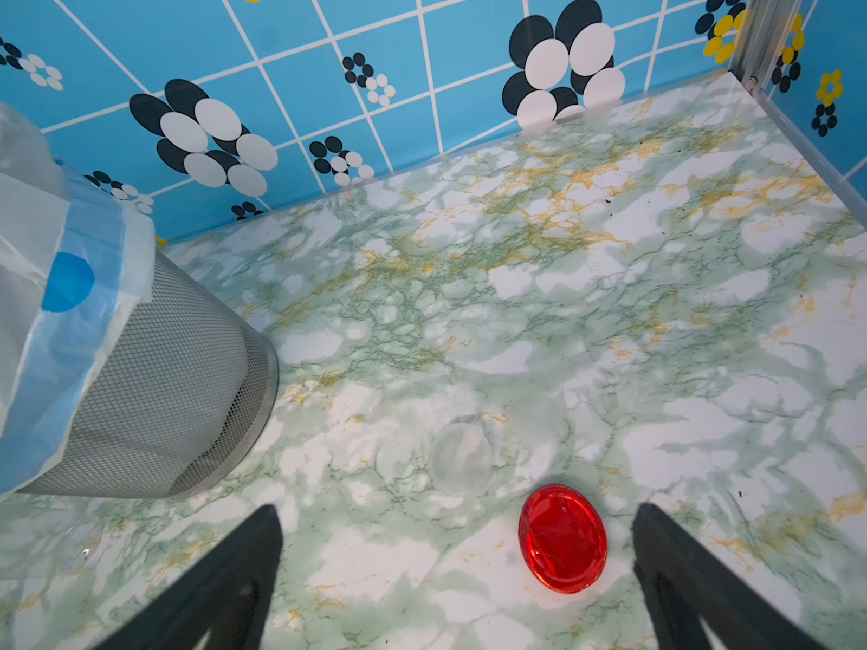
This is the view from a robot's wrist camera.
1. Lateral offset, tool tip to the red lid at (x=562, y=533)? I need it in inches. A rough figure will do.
Around 3in to the right.
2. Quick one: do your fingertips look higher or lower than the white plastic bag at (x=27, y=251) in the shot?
In the shot, the fingertips appear lower than the white plastic bag at (x=27, y=251).
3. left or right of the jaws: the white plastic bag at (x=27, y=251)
Left.
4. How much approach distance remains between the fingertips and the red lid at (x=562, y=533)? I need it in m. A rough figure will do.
About 0.11m, forward only.
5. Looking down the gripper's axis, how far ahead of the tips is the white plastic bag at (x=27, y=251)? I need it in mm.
Still 118mm.
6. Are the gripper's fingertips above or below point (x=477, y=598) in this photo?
In the photo, the gripper's fingertips are above point (x=477, y=598).
